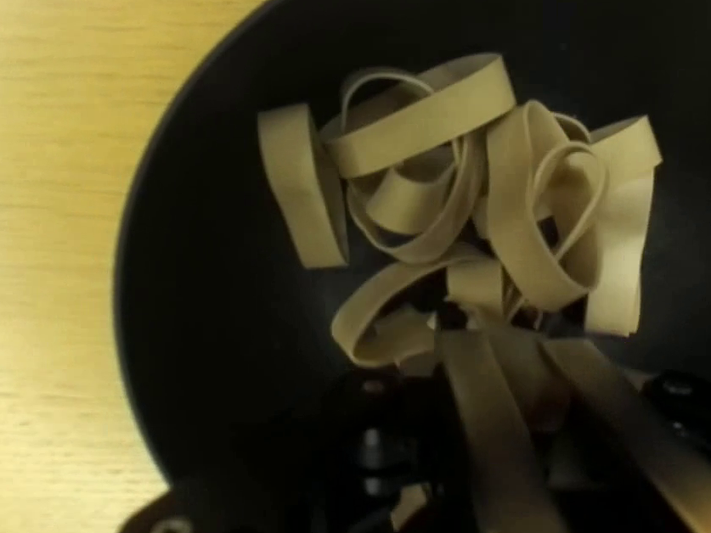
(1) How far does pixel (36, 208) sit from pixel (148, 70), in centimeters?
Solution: 6.0 centimeters.
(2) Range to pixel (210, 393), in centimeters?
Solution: 16.2 centimeters.
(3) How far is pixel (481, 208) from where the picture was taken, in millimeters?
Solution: 165 millimeters.
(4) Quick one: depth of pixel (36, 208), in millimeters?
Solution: 206 millimeters.
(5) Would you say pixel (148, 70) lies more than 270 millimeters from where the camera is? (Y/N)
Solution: N.
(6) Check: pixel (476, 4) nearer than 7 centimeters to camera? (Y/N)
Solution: N.
